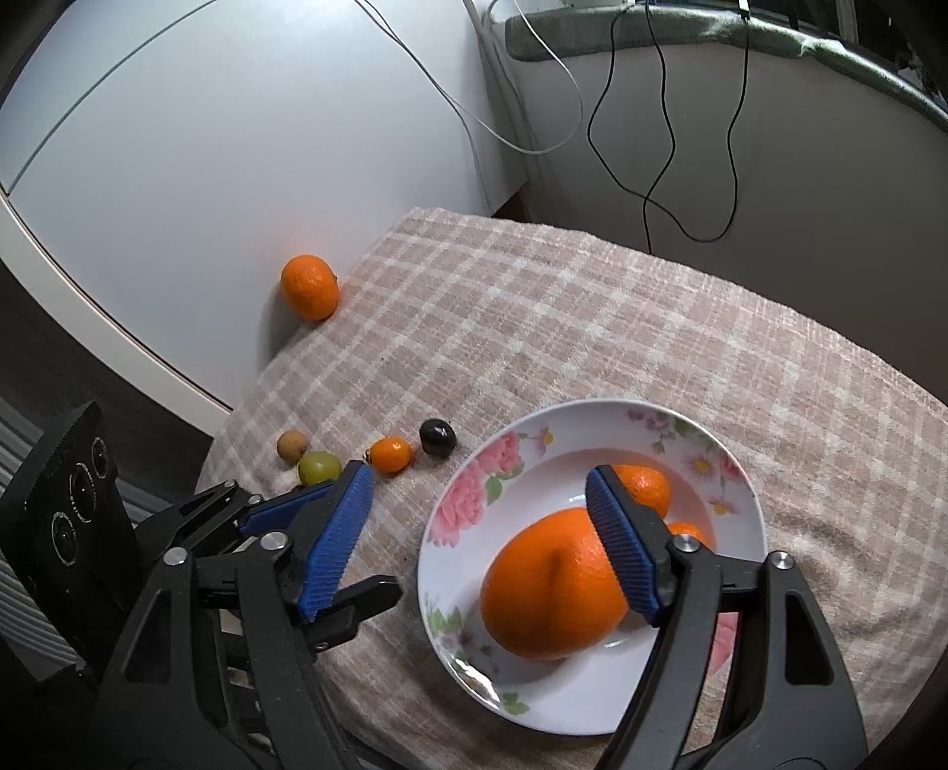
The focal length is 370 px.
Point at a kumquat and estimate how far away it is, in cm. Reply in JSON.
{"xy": [391, 455], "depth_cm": 23.7}
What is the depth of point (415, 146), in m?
0.423
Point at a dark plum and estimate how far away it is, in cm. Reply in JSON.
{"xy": [437, 437], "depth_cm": 23.3}
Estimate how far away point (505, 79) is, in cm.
44.1
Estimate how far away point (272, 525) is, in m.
0.148
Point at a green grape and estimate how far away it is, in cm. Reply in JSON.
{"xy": [319, 467], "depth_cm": 24.0}
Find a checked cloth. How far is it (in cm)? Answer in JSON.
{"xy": [593, 332], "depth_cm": 25.3}
